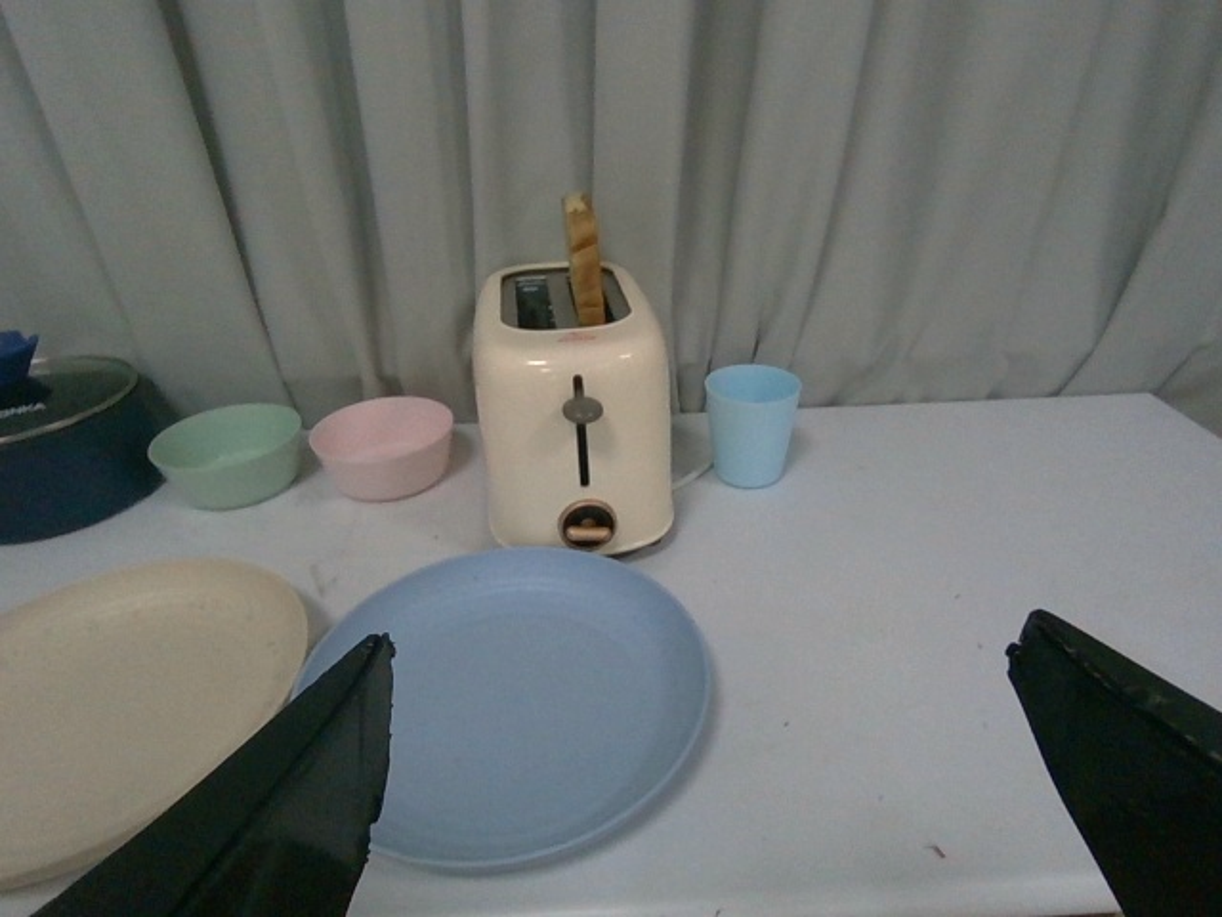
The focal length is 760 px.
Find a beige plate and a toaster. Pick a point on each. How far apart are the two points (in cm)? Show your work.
Beige plate: pixel (142, 673), depth ≈ 45.6 cm
Toaster: pixel (569, 392), depth ≈ 47.6 cm
Difference in the image plane ≈ 31.0 cm
Depth difference = 47.6 - 45.6 = 2.0 cm
Distance = √(difference in the image plane² + depth difference²) = √(31.0² + 2.0²) = 31.1 cm
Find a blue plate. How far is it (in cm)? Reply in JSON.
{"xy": [554, 673], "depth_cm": 45.0}
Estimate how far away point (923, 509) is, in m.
0.604
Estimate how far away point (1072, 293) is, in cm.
69.3
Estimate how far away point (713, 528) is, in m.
0.586
